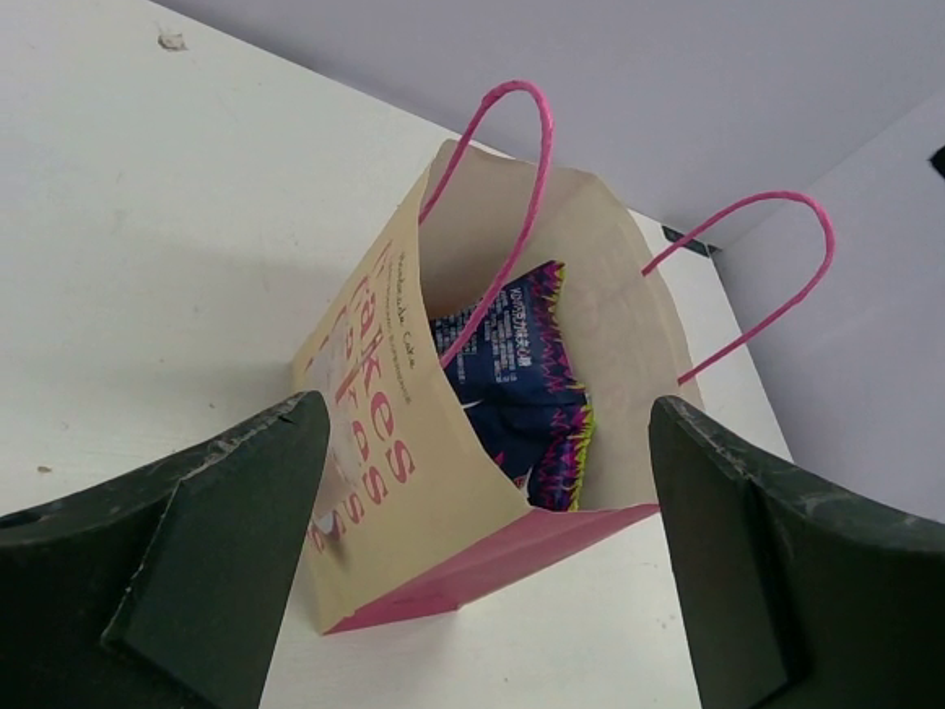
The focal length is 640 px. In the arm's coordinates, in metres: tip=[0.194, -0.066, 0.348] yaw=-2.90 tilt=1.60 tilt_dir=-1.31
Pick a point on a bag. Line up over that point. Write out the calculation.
Bag: pixel (425, 529)
Where the gripper would land: (157, 682)
Gap right in the image: about 0.062 m
Gap up in the image: about 0.040 m
Image right, in the arm's axes = (cos(yaw), sin(yaw)) = (cos(-2.90), sin(-2.90)) = (-0.971, -0.239)
Image up, in the arm's axes = (-sin(yaw), cos(yaw)) = (0.239, -0.971)
Move = gap right * image right + gap up * image up = 0.062 * (-0.971, -0.239) + 0.040 * (0.239, -0.971) = (-0.051, -0.054) m
Goal = tip + move = (0.194, -0.066) + (-0.051, -0.054) = (0.143, -0.120) m
Distance to move = sqrt((-0.051)^2 + (-0.054)^2) = 0.074 m
Lined up already (within 0.02 m)? 0.074 >= 0.02, so no
